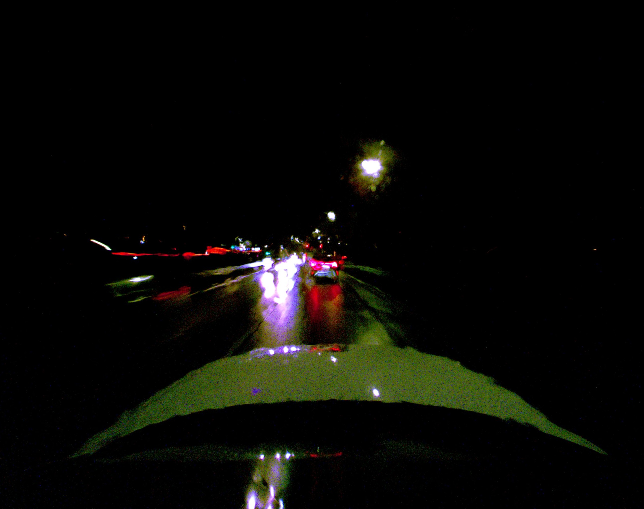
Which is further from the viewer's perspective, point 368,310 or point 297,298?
point 297,298

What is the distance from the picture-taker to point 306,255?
33739 millimetres

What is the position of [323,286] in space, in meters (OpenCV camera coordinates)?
(-0.16, 1.82, 13.28)

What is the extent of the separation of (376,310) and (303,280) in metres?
7.14

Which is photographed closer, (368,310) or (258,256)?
(368,310)

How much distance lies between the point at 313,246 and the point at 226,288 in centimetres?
2314

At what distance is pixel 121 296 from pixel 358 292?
7444 millimetres

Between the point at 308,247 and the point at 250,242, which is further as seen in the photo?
the point at 308,247

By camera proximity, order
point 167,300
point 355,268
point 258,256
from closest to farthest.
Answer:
point 167,300, point 355,268, point 258,256

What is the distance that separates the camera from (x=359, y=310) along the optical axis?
6.47 m

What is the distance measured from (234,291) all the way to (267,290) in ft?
4.56

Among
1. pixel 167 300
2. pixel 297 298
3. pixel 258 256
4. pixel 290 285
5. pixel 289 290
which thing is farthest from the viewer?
pixel 258 256

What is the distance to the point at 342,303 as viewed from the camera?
24.3 ft

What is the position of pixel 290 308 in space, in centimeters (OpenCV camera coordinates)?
(-104, 158, 692)

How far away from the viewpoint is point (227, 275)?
56.7ft

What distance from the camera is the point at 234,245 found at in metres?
42.7

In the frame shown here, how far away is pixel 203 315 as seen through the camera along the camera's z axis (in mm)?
6059

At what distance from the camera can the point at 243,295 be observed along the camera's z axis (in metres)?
9.23

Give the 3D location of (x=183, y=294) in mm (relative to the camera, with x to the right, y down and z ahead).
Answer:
(-2830, 807, 4779)

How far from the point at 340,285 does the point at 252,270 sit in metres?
12.1

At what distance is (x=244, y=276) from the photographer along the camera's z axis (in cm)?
1755

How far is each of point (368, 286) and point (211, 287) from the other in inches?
294

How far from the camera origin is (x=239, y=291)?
10.1 meters
